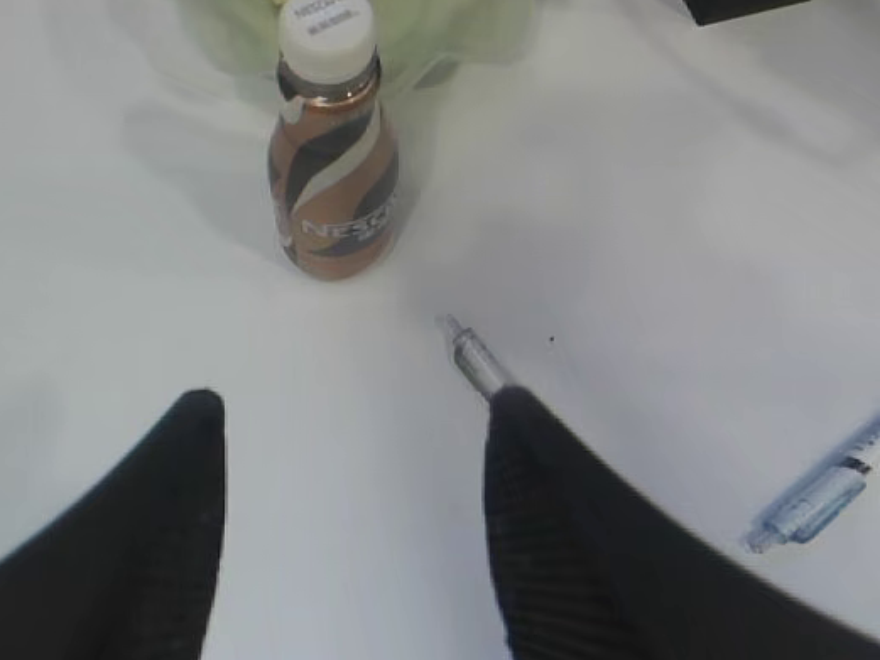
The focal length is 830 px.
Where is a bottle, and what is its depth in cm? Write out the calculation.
Location: (333, 159)
Edge pixels: (274, 130), (391, 130)
Span in the image = 391 - 274 = 117 px
Physical span: about 4.5 cm
Depth = focal length * physical span / span in the image = 830 * 4.5 / 117 = 31.9 cm
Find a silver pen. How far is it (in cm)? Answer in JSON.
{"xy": [468, 350], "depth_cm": 38.4}
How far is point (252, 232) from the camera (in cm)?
42.0
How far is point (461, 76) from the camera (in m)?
0.46
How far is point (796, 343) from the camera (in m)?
0.39
